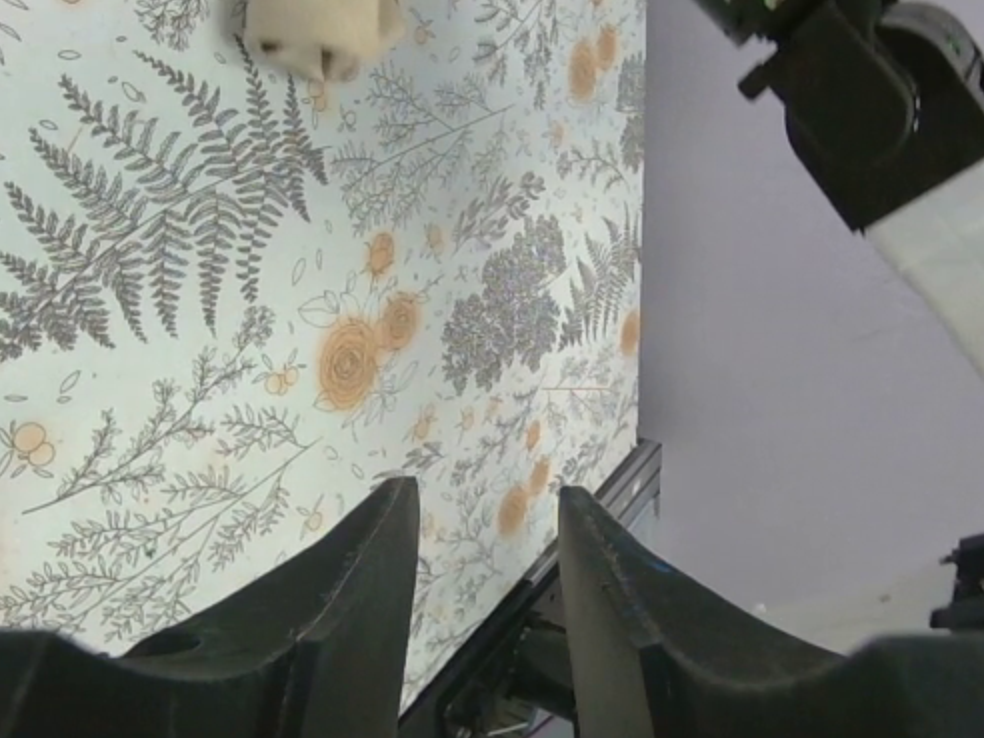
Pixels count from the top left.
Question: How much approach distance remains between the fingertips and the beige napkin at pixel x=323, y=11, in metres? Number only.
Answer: 0.199

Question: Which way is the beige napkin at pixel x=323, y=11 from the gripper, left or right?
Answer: left

